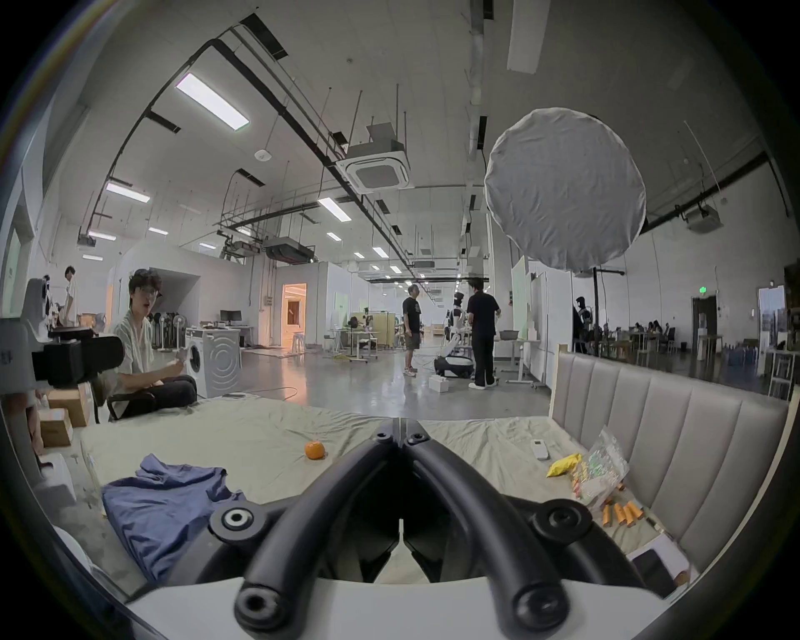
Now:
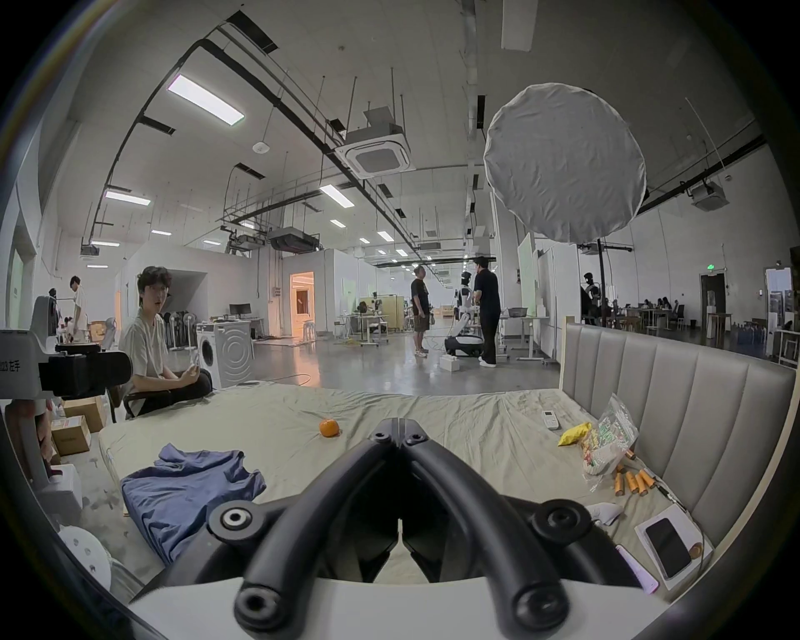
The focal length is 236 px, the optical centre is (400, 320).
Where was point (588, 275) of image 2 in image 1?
[580, 299]
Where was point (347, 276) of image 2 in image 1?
[339, 290]
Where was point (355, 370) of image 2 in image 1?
[342, 385]
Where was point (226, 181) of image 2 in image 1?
[226, 185]
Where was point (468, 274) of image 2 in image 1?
[460, 294]
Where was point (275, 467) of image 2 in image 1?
[259, 488]
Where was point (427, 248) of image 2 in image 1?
[421, 266]
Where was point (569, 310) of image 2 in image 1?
[562, 337]
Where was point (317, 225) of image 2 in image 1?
[313, 237]
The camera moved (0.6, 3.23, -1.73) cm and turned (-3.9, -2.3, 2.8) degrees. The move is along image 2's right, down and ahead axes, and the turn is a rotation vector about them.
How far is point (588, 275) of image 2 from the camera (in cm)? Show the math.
Same point in image 1: (580, 299)
Lens distortion: too large to triangulate
Depth ≈ 379.7 cm
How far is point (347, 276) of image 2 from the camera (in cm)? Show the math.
Same point in image 1: (339, 290)
Lens distortion: small
Corrected for the turn = (339, 290) rotated by (3.9, 2.3, -2.8) degrees = (347, 277)
Parallax in y = 277 - 276 = 1 px, too small to triangulate
Depth ≈ 781.3 cm
